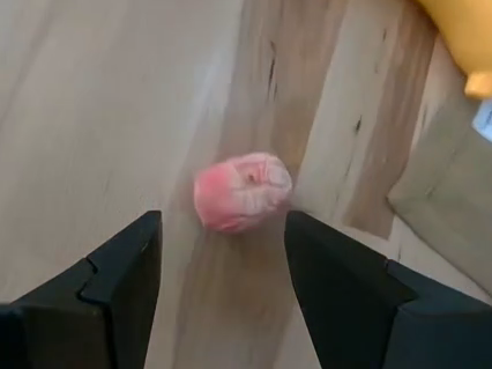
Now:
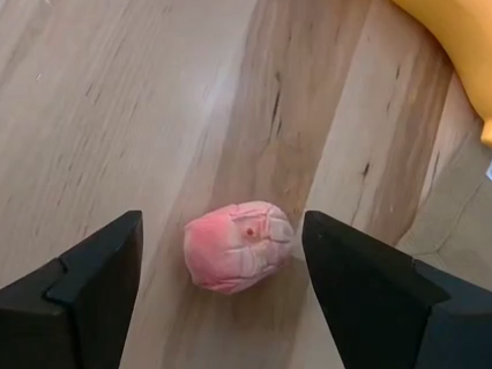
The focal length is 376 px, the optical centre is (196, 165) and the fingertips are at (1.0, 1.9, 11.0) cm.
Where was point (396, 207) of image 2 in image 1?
[389, 158]
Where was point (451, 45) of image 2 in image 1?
[432, 7]
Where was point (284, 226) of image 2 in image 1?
[282, 172]
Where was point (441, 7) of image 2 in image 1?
out of view
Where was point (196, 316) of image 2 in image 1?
[209, 257]
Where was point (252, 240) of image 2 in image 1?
[253, 184]
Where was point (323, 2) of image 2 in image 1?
out of view
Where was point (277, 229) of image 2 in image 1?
[276, 175]
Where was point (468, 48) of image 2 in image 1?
[446, 8]
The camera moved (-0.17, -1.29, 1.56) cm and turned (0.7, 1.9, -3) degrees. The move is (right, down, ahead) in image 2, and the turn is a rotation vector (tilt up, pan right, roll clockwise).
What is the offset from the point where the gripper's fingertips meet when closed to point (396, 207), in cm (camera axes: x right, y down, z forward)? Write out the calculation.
In image 1: (389, 158)
Lens distortion: small
With the camera's turn undone = (389, 158) rotated by (-0.7, -1.9, 3) degrees = (373, 172)
Disparity in y = 172 − 207 = -35 px
Pixels from centre = 172 − 165 = 7 px
Depth = (focal length × move down − pixels from centre × move ahead) / disparity = (376 × (-1.29) − 7 × 1.56) / (-35) = (-485.04 − 10.92) / (-35) = -495.96 / (-35) = 14.2 cm
Right of the camera = (x − centre x) × depth / focal length = (396 − 196) × 14.2 / 376 = 7.6 cm
Down from the camera = (y − centre y) × depth / focal length = (207 − 165) × 14.2 / 376 = 1.6 cm
From the fingertips = (right, down, depth) − fingertips = (7.6, 1.6, 14.2) − (1.0, 1.9, 11.0) = (6.6, -0.3, 3.2) cm
Between the fingers? no
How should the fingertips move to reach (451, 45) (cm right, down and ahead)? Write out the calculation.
In image 1: (432, 7)
Lens distortion: small
With the camera's turn undone = (432, 7) rotated by (-0.7, -1.9, 3) degrees = (421, 27)
Disparity in x = 421 − 451 = -30 px
Pixels from centre = 421 − 196 = 225 px
Depth = (focal length × move right − pixels from centre × move ahead) / disparity = (376 × (-0.17) − 225 × 1.56) / (-30) = (-63.92 − 351) / (-30) = -414.92 / (-30) = 13.8 cm
Right of the camera ≈ 9.5 cm
Down from the camera ≈ -4.5 cm
From the fingertips = (right, down, depth) − fingertips = (9.5, -4.5, 13.8) − (1.0, 1.9, 11.0) = (8.5, -6.4, 2.8) cm
Between the fingers? no
